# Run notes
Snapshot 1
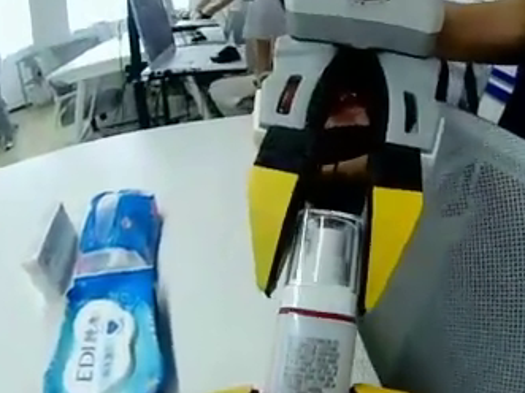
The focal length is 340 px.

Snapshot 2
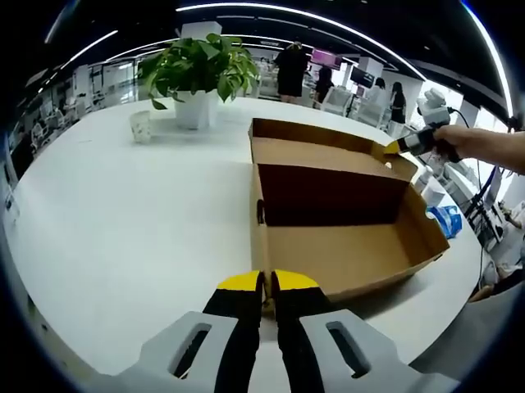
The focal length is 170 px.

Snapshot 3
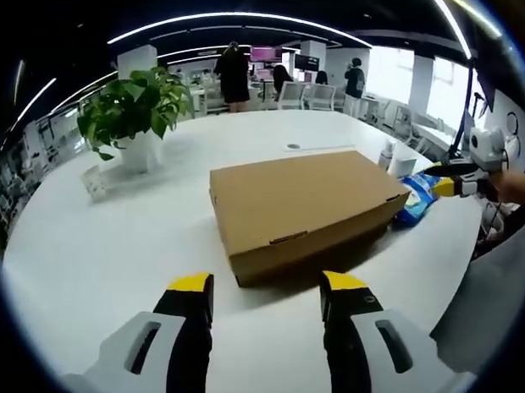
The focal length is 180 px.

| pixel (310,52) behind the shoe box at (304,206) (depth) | 436.0 centimetres |
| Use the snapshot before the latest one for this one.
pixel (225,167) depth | 34.7 centimetres |
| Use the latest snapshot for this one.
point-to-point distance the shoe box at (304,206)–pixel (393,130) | 535.6 centimetres |
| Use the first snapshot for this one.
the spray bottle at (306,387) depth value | 9.3 centimetres |
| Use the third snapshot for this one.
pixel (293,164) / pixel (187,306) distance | 24.6 centimetres |
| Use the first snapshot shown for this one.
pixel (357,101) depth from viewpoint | 18.2 centimetres |
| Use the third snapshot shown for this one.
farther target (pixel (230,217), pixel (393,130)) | pixel (393,130) |
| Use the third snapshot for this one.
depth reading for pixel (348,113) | 337.7 centimetres |
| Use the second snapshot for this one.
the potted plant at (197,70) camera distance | 30.9 centimetres |
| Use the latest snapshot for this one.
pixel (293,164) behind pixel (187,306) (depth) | 20.6 centimetres |
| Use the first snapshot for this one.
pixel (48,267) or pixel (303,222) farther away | pixel (48,267) |
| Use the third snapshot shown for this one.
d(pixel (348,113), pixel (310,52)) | 335.3 centimetres |
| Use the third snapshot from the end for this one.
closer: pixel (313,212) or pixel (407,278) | pixel (313,212) |
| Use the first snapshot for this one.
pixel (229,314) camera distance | 32.8 centimetres |
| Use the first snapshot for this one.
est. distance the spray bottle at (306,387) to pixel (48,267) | 36.9 centimetres |
